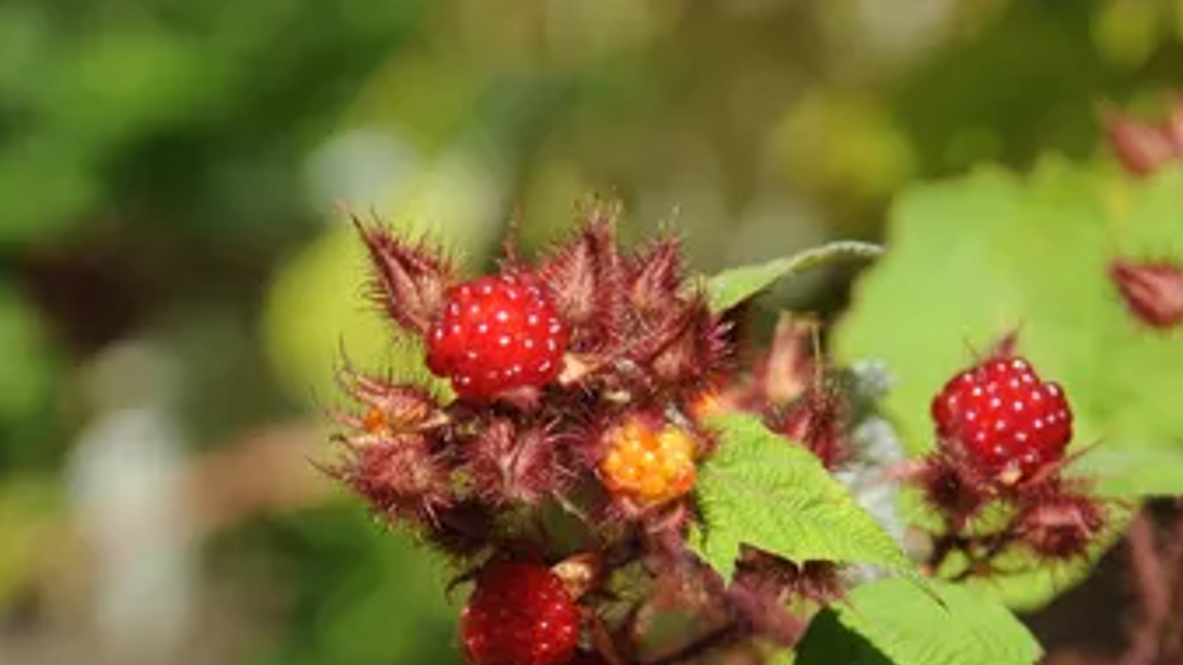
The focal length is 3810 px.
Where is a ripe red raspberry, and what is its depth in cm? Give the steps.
Location: (498, 337)
Edges: (428, 348), (565, 330)
Size in the image = √((565 - 428)² + (348 - 330)²) = 138 px
Real size ≈ 1.2 cm
Distance from the camera = focal length · real size / size in the image = 3810 · 1.2 / 138 = 33.1 cm
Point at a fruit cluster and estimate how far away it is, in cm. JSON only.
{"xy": [603, 547], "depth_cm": 33.3}
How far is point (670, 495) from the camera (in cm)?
32.4
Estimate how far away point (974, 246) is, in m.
0.42
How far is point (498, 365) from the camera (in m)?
0.32
